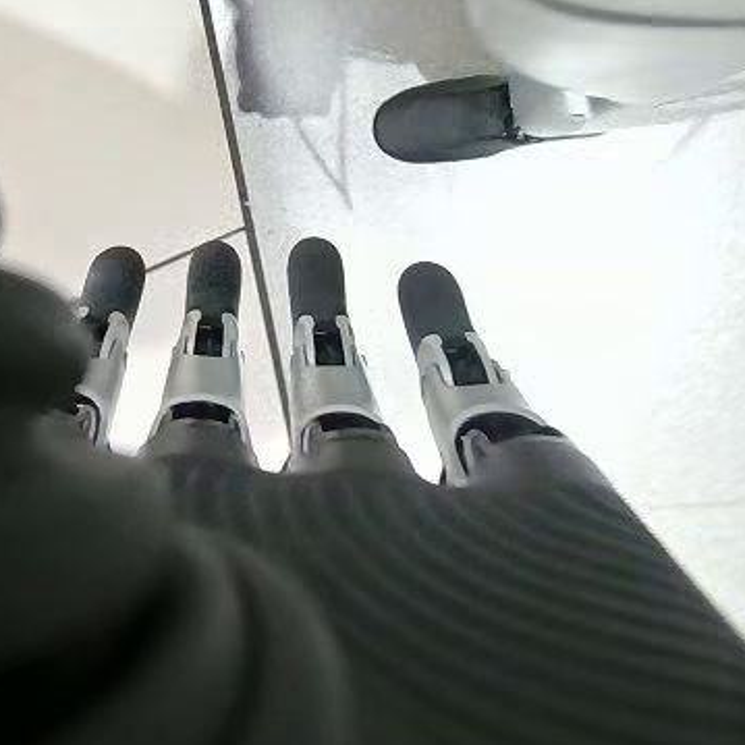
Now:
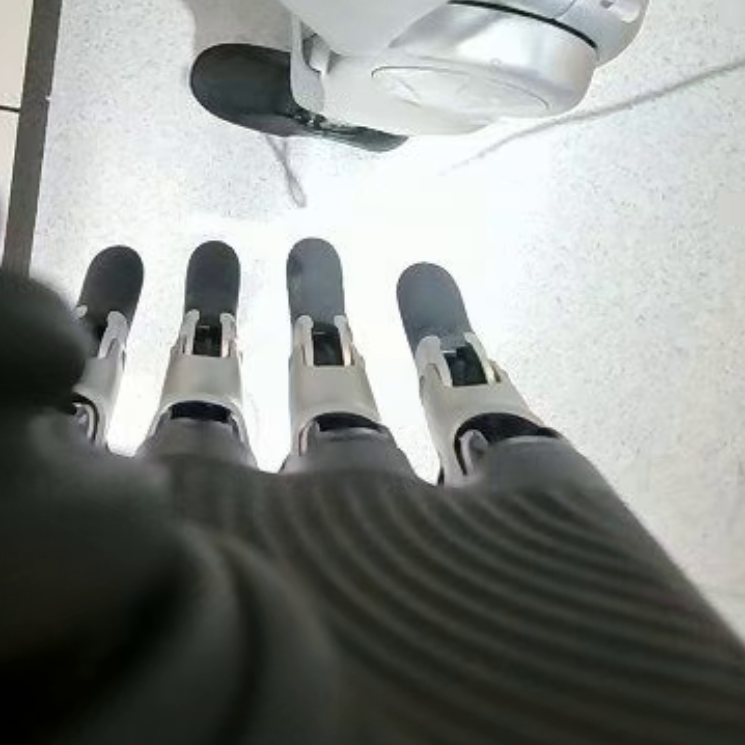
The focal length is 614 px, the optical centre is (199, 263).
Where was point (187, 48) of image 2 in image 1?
[360, 114]
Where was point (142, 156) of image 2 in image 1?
[350, 225]
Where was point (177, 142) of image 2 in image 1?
[380, 200]
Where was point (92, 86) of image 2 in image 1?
[283, 180]
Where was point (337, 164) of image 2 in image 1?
[554, 163]
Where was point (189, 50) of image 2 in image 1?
[363, 115]
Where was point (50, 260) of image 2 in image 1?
hidden
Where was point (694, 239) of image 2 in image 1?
out of view
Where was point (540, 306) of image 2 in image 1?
out of view
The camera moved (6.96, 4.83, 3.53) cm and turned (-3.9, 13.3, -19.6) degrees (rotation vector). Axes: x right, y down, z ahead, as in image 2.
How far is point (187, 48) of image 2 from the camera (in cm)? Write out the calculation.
Same point in image 1: (360, 114)
Lens distortion: small
Corrected for the turn = (360, 114) rotated by (3.9, -13.3, 19.6) degrees = (264, 115)
Shift in x = 264 - 187 = 77 px
Pixels from centre = 264 - 199 = 65 px
Depth = (focal length * move right - pixels from centre * move ahead) / shift = (614 * 6.96 - 65 * 3.53) / 77 = (4273.44 - 229.45) / 77 = 4043.99 / 77 = 52.5 cm
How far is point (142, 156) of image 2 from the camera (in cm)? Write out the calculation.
Same point in image 1: (350, 225)
Lens distortion: small
Corrected for the turn = (350, 225) rotated by (3.9, -13.3, 19.6) degrees = (218, 213)
Shift in x = 218 - 142 = 76 px
Pixels from centre = 218 - 199 = 19 px
Depth = (focal length * move right - pixels from centre * move ahead) / shift = (614 * 6.96 - 19 * 3.53) / 76 = (4273.44 - 67.07) / 76 = 4206.37 / 76 = 55.3 cm
